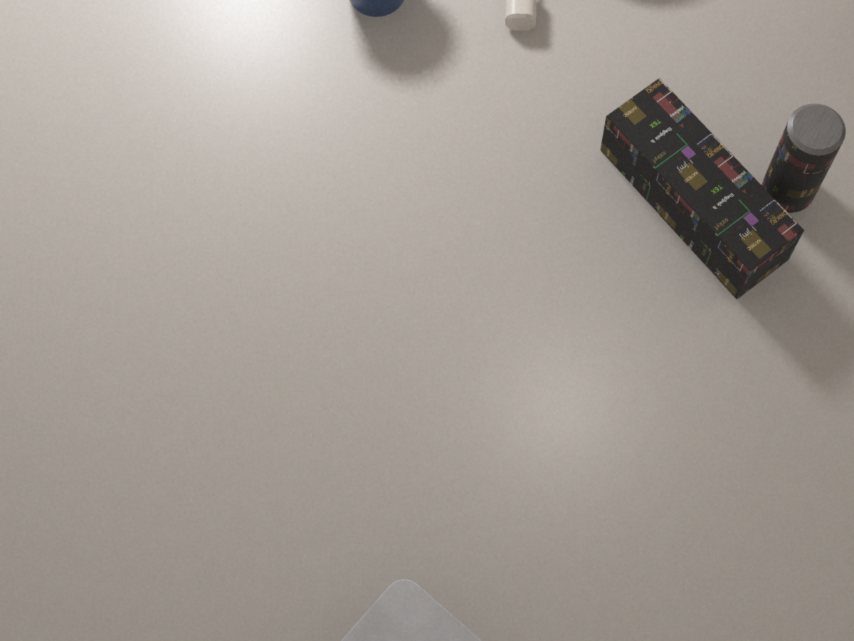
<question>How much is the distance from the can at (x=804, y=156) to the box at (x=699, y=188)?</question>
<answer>0.10 meters</answer>
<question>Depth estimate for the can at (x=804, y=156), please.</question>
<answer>1.30 meters</answer>
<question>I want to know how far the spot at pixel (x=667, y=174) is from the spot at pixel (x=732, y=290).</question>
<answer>0.13 meters</answer>
